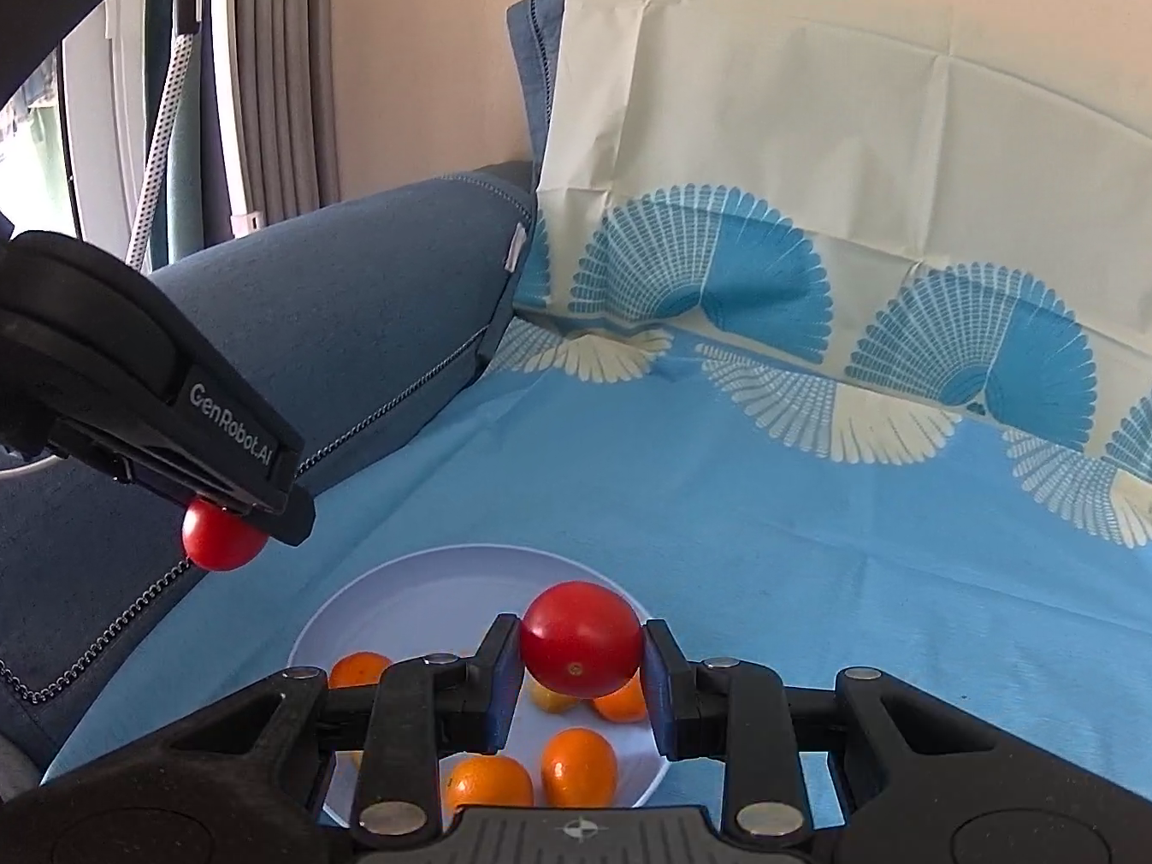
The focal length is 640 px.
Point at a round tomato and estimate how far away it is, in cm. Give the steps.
Pixel: (578, 636)
Endpoints: (581, 582), (581, 697)
Size in pixels = 697 - 582 = 115 px
Real size ≈ 2.4 cm
Distance from the camera = focal length · real size / size in pixels = 640 · 2.4 / 115 = 13.4 cm
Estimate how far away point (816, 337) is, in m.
0.59
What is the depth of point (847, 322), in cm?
56.6
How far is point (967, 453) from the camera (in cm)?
50.7
